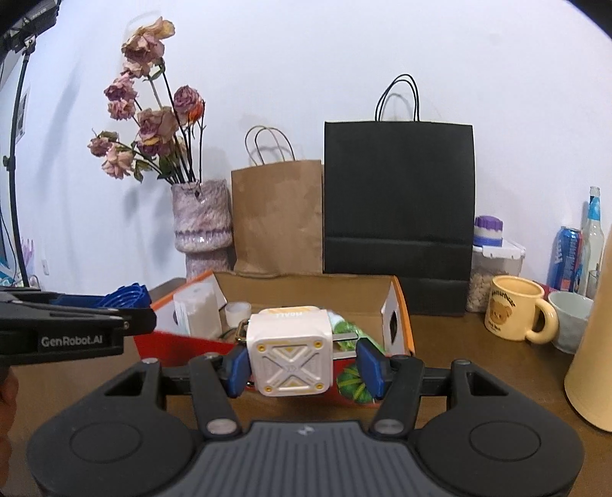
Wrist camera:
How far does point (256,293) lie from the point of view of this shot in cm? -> 50.6
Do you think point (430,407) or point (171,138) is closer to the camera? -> point (430,407)
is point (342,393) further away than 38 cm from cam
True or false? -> False
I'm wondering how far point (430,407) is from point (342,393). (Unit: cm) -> 9.3
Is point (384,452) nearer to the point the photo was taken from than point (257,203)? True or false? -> True
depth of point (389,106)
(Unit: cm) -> 47.4
